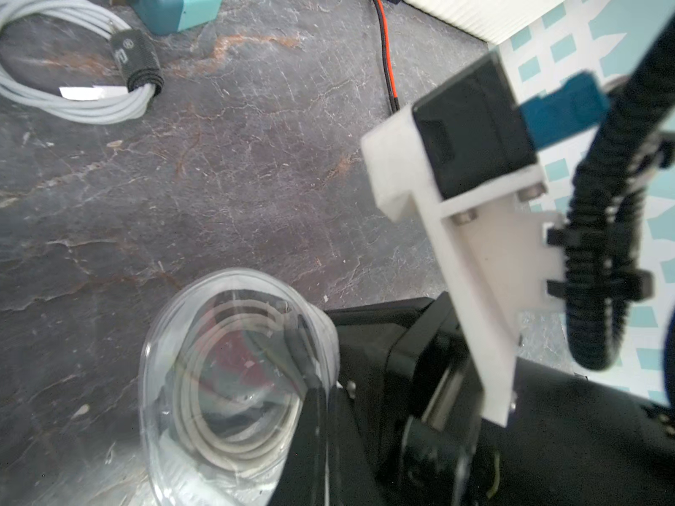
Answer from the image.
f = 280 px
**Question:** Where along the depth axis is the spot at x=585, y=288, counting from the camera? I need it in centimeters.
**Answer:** 8.4 centimeters

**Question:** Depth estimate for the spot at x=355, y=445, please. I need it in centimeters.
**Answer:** 7.1 centimeters

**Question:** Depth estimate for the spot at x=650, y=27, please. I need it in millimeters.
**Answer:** 416 millimeters

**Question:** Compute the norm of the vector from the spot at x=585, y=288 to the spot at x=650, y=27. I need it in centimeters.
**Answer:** 58.8 centimeters

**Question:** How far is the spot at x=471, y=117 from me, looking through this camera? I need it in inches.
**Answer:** 3.1 inches

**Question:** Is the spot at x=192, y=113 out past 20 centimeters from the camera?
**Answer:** no

